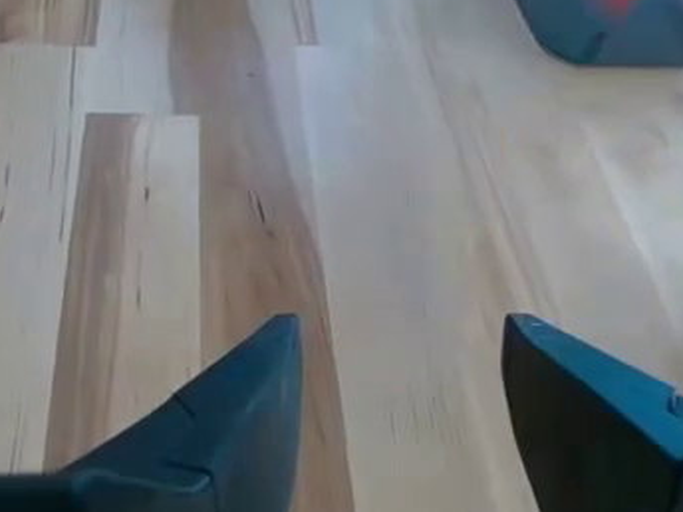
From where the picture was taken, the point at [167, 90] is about 0.270 m away.
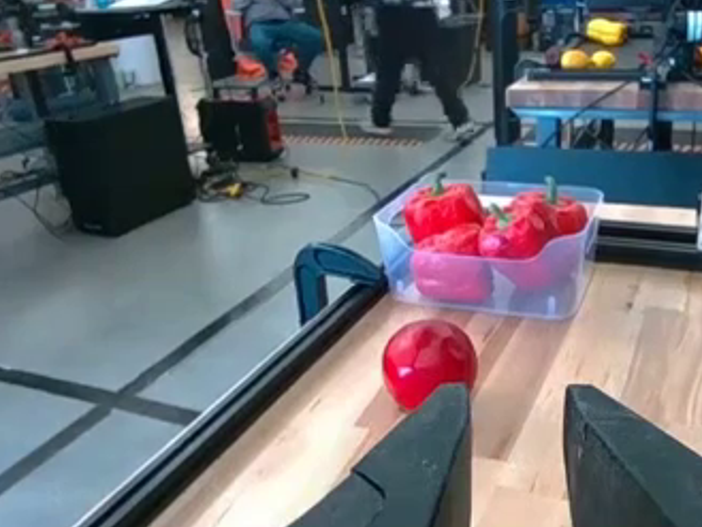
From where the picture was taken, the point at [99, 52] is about 3.607 m away.
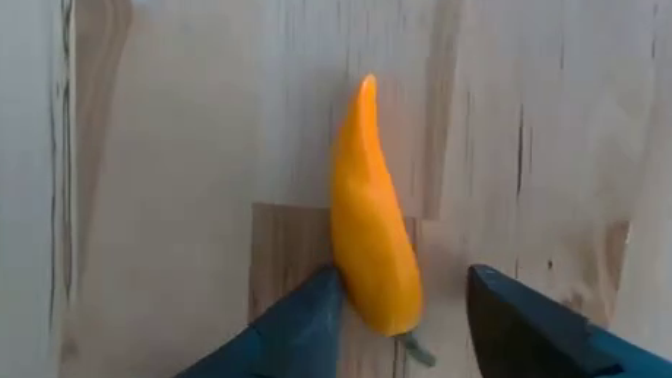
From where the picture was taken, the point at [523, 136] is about 0.104 m away.
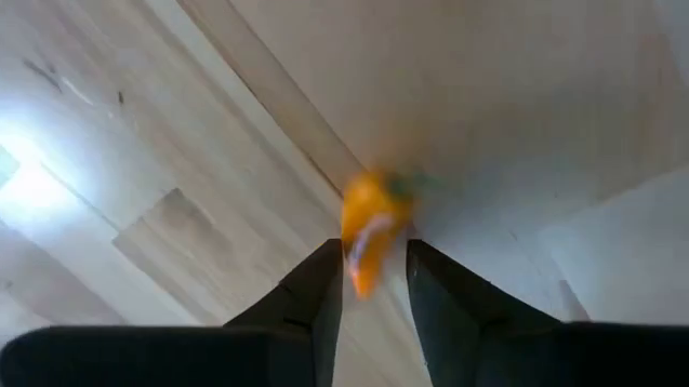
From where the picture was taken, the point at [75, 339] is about 0.035 m away.
